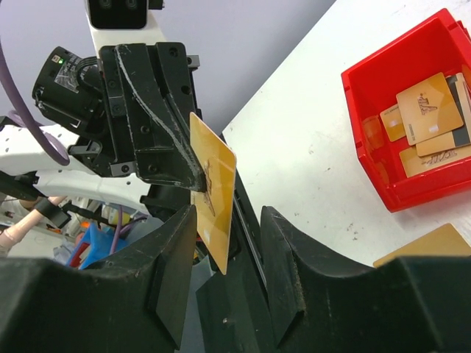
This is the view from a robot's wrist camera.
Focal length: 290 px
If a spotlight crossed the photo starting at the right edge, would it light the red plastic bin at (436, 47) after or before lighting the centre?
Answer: before
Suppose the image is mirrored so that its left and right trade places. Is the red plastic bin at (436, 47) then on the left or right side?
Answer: left
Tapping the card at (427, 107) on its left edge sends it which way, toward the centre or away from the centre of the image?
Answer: away from the centre
